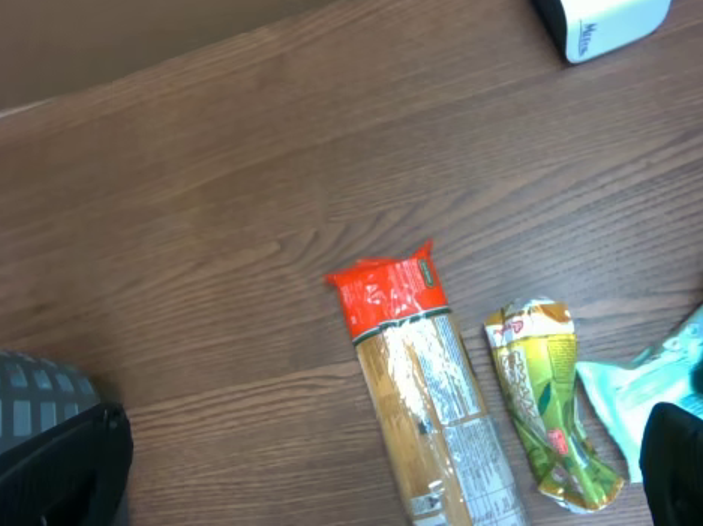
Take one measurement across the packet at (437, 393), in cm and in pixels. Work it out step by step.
True span ≈ 7.7 cm
Edge pixels: (378, 414), (476, 381)
Span in the image = √((476 − 378)² + (414 − 381)²) = 103 px
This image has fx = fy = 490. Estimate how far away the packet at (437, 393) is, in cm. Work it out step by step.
Distance = focal length × true span ÷ span in the image = 490 × 7.7 ÷ 103 = 36.6 cm
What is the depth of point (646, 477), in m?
0.086
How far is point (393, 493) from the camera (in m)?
0.374
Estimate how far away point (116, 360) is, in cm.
46.2
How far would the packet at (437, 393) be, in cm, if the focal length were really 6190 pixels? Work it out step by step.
Distance = focal length × true span ÷ span in the image = 6190 × 7.7 ÷ 103 = 462.7 cm
